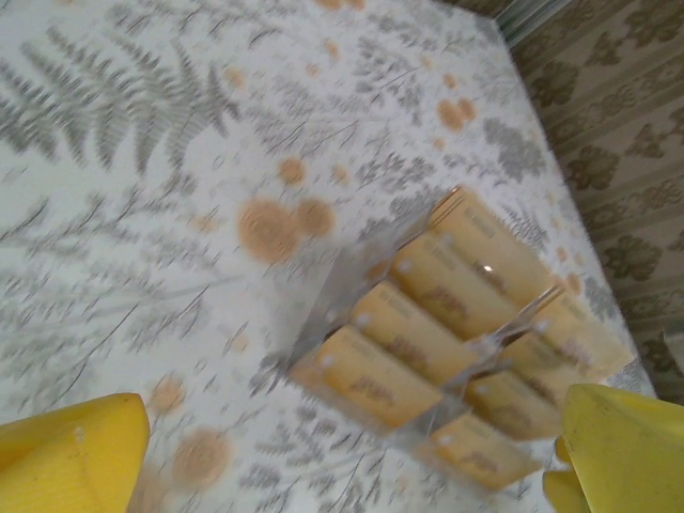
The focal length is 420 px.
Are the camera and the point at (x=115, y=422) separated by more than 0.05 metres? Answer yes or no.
Yes

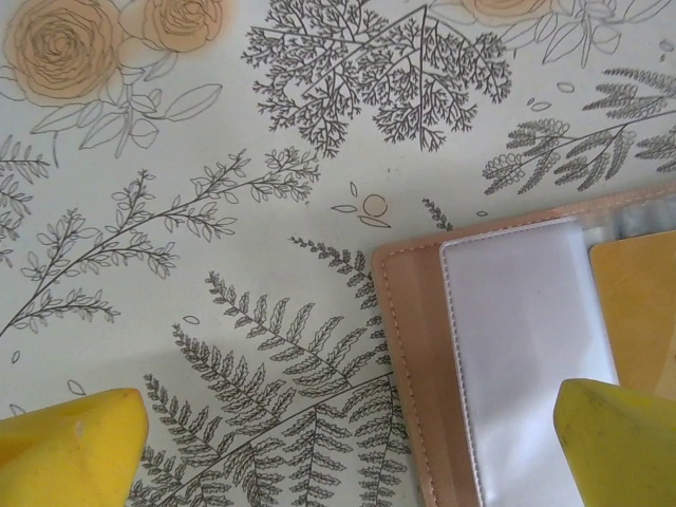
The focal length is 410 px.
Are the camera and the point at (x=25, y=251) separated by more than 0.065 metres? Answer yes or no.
Yes

